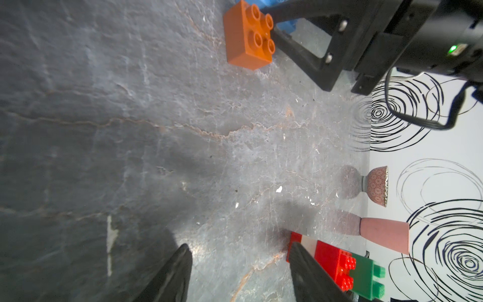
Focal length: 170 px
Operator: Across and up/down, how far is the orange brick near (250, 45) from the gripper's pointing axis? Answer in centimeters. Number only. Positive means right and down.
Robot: [0.8, -9.7]
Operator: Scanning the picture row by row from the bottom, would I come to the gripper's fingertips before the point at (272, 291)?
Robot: Nope
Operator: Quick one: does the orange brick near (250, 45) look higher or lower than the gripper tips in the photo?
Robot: Higher
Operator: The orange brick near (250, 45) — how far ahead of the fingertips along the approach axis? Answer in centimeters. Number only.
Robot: 7.2
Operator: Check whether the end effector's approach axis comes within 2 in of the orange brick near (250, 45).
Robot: Nope
